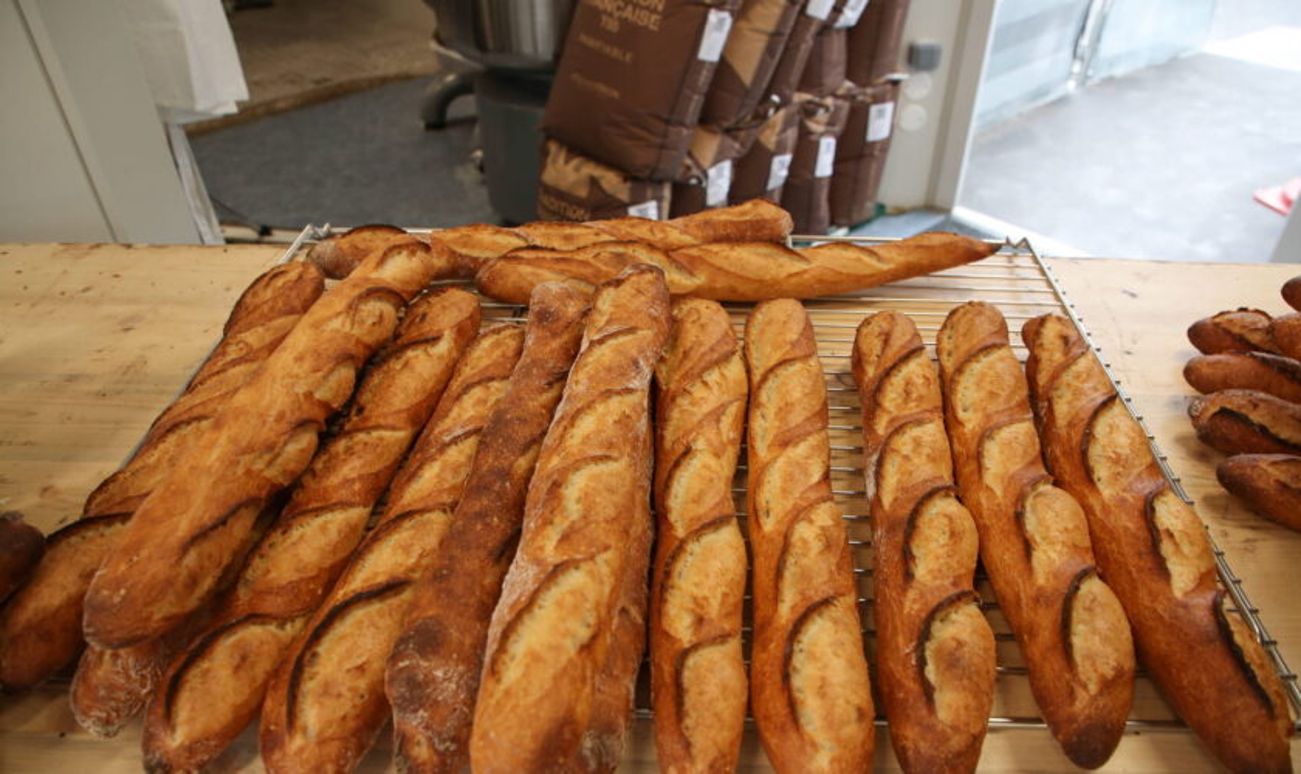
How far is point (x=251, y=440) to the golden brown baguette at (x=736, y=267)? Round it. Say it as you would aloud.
Nineteen inches.
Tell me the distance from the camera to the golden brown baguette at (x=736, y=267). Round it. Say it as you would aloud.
Thirty-eight inches.
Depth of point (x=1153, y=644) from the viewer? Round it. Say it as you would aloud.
Twenty-six inches.
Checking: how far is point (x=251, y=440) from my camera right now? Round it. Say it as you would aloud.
Twenty-eight inches.
